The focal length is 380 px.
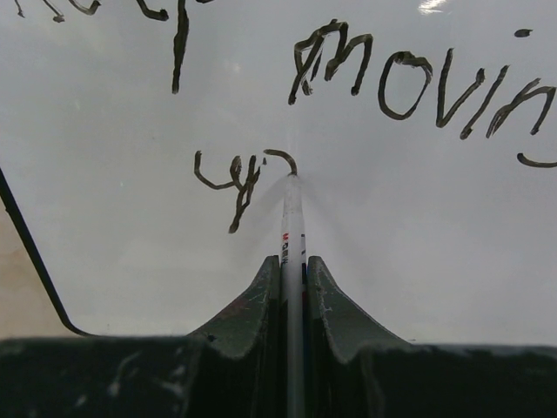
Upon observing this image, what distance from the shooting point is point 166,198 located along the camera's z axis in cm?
19.7

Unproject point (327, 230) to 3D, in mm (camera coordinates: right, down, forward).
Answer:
(28, 12, 208)

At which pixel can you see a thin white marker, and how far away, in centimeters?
(291, 222), 15.9 centimeters

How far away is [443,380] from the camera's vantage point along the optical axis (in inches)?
1.20

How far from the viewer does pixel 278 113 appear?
161mm

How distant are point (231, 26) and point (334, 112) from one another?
0.053m

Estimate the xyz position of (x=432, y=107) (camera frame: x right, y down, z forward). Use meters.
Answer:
(0.065, -0.043, 0.155)

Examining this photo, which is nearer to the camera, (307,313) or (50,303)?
(307,313)

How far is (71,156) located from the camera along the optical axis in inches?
7.18

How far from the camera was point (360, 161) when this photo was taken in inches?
6.90

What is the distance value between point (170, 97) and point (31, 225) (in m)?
0.120

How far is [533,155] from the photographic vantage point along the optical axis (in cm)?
16.8

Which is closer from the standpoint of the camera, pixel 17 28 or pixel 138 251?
pixel 17 28

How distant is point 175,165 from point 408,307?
0.180 m

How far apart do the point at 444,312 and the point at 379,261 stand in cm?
7.7

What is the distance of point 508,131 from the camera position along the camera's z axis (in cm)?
16.0

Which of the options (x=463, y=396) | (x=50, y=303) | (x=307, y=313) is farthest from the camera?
(x=50, y=303)

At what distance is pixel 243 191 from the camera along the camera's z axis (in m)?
0.191
